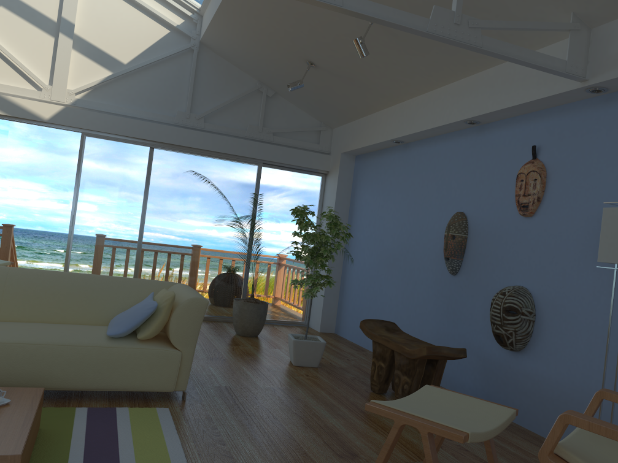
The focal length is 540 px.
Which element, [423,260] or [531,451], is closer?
[531,451]

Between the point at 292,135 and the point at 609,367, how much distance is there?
464cm

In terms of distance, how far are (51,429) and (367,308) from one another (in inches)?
150

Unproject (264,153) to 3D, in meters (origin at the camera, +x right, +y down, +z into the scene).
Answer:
(-0.54, -0.95, 6.62)

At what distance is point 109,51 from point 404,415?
17.8 ft

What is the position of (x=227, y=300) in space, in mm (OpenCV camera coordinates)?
(-985, 837, 6569)

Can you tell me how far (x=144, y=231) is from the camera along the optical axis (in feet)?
20.4

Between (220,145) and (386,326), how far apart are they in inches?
125

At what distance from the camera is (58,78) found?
5.83 meters

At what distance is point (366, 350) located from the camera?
5.78 meters

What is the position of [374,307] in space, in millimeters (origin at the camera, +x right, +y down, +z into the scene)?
(701, 812, 5804)

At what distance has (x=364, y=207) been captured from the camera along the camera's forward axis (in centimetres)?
631

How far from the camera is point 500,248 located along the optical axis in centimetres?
409

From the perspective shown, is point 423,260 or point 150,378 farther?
point 423,260

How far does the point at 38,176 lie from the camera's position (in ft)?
38.5

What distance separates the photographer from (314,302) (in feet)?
22.5

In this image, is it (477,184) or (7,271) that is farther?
(477,184)

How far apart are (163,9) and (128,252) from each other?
2.82 m

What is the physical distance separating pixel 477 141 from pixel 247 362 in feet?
8.73

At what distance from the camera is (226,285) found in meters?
6.56

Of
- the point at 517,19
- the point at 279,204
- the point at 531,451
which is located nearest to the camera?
the point at 531,451

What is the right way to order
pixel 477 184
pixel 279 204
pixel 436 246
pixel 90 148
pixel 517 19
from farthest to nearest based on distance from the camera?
1. pixel 279 204
2. pixel 90 148
3. pixel 436 246
4. pixel 477 184
5. pixel 517 19

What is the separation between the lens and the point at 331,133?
6969mm
